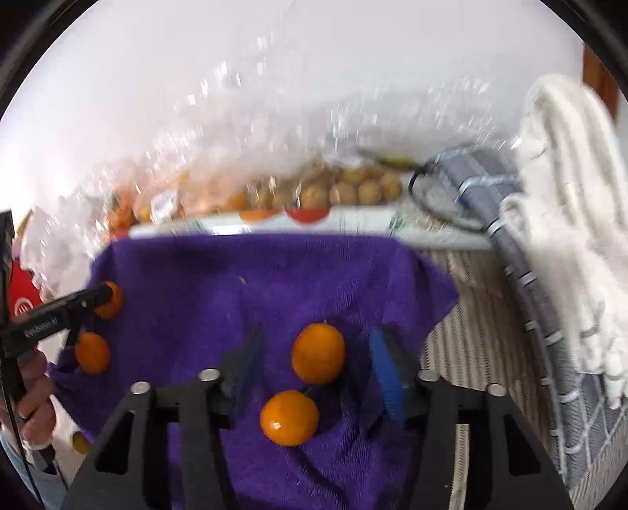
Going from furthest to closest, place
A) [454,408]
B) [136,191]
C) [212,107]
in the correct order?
[136,191]
[212,107]
[454,408]

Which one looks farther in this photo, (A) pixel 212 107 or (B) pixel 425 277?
(A) pixel 212 107

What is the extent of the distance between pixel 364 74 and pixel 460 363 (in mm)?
241

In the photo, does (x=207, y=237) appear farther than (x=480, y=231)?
Yes

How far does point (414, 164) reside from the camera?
0.222 m

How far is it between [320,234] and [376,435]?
0.131m

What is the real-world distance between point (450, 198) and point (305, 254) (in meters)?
0.139

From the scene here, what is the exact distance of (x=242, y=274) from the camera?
192 millimetres

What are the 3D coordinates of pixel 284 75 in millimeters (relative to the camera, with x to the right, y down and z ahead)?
(-31, -173, 167)

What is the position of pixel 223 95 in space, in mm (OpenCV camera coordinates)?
(-99, -178, 191)

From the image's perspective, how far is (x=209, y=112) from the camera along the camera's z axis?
21.1cm

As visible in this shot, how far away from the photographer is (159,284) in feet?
0.667

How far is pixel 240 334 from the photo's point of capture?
163 mm

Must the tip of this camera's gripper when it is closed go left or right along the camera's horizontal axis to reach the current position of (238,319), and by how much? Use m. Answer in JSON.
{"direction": "left", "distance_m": 0.061}

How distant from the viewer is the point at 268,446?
11.4cm

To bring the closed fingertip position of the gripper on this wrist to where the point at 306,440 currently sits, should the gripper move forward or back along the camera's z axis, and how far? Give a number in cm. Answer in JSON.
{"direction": "back", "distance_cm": 2.6}

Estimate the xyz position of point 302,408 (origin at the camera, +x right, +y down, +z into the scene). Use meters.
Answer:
(-0.008, 0.072, 0.108)

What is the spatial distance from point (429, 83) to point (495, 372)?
0.234 metres

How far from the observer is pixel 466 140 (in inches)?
6.82

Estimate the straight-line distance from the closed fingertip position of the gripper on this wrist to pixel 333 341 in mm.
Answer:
8

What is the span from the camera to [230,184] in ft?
0.757

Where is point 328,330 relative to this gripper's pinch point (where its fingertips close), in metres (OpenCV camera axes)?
(0.004, -0.001, 0.003)

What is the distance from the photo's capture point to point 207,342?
16.3cm

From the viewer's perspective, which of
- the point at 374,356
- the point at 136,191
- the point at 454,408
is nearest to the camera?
the point at 454,408

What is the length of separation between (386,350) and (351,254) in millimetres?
83

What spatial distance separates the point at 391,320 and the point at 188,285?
173 millimetres

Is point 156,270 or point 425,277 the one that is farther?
point 156,270
